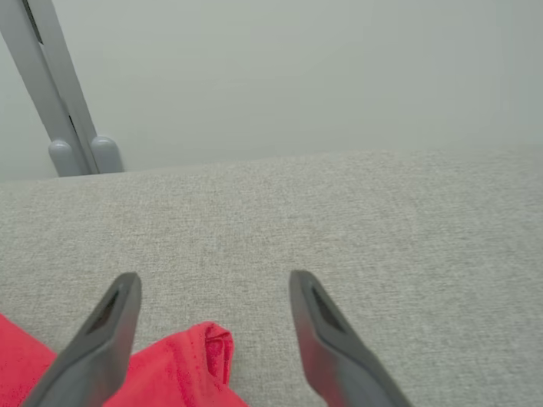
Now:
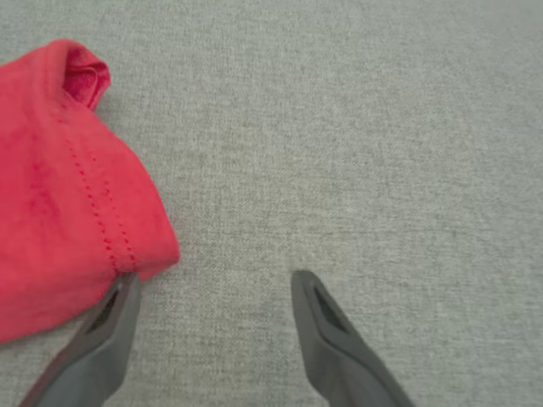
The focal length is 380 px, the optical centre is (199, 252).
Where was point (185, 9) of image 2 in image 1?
[265, 239]
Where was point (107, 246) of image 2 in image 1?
out of view
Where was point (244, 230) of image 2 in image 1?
out of view
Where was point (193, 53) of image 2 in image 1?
[284, 287]
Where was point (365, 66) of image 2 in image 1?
[437, 273]
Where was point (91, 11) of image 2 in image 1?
[189, 256]
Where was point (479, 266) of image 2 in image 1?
out of view
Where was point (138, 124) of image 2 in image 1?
[256, 374]
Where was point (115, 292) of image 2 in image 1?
on the gripper
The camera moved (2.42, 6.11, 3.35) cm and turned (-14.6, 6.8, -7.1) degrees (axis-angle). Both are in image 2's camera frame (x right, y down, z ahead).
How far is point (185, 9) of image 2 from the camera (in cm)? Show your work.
In image 1: (265, 239)
Lens distortion: small
Without the rotation = (265, 239) rotated by (14.6, -6.8, 7.1) degrees = (228, 146)
Shift in y = 146 − 9 = 137 px
Pixels from centre = 146 − 252 = -106 px
Depth = (focal length × move down − pixels from centre × move ahead) / shift = (380 × 6.11 − (-106) × 3.35) / 137 = (2321.8 − (-355.1)) / 137 = 2676.9 / 137 = 19.5 cm
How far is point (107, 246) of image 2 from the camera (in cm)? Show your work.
In image 1: out of view, so can't triangulate
Depth ≈ 9.9 cm
